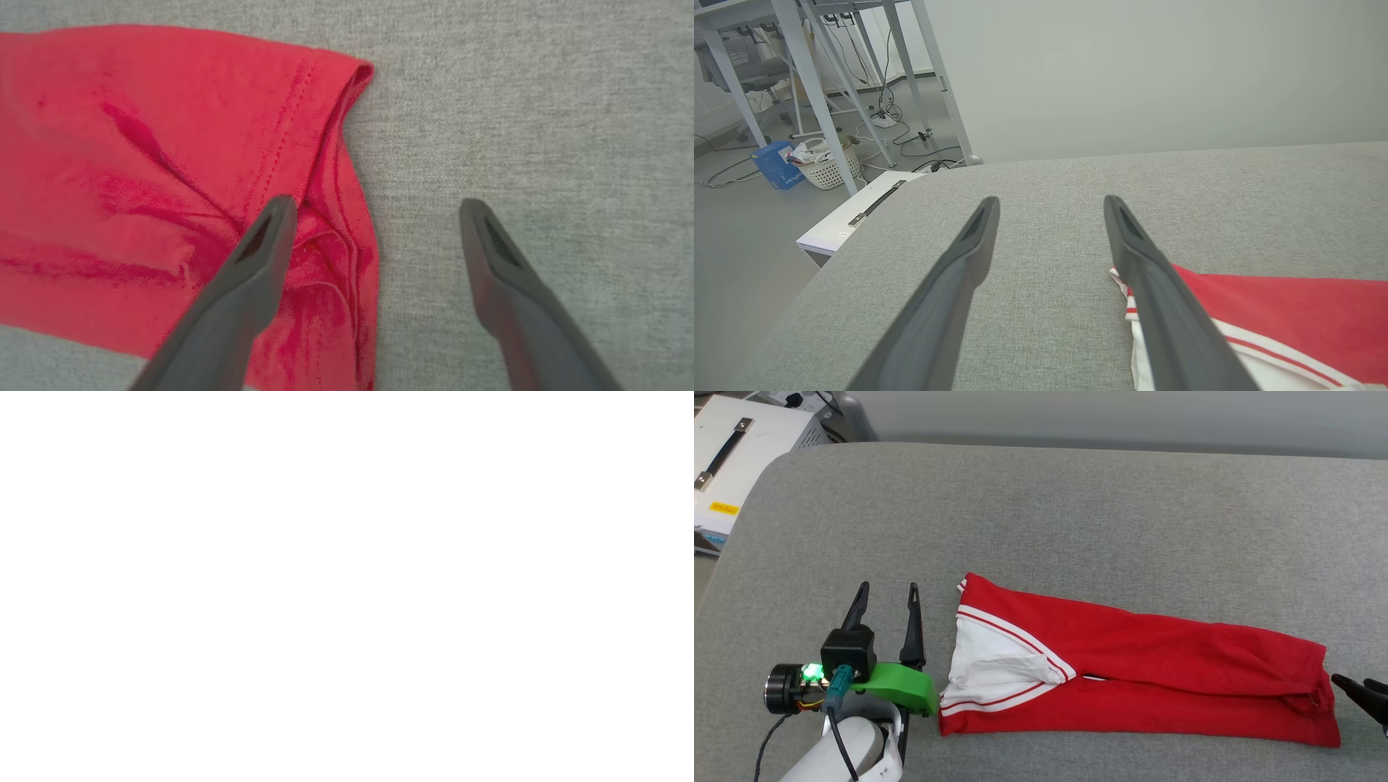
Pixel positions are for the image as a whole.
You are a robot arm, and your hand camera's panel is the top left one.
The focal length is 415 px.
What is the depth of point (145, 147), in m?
0.158
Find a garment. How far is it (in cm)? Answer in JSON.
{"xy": [76, 146], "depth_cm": 16.6}
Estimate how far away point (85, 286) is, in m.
0.173
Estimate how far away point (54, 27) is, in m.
0.185
